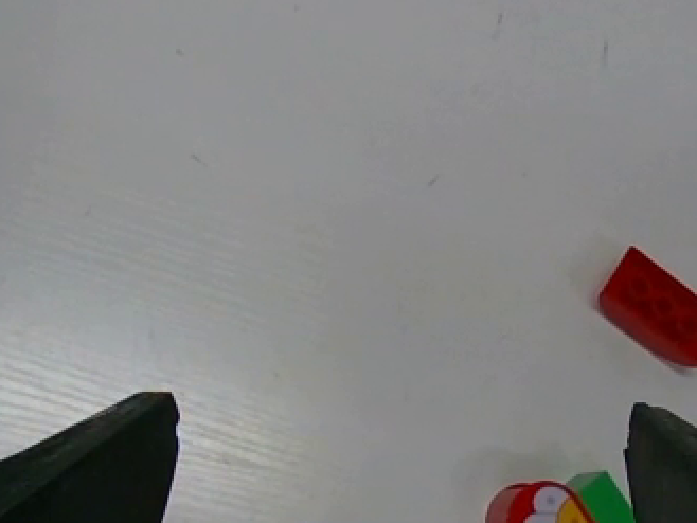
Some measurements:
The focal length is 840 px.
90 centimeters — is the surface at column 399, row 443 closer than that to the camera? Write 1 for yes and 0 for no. 1
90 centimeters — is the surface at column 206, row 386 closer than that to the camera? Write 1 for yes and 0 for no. 1
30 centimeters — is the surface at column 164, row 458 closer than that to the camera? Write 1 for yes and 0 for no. 1
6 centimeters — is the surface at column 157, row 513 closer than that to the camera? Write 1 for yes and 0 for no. 0
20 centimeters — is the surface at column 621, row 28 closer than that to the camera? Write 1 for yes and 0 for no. 0
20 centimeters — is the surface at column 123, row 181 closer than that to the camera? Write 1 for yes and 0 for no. 0
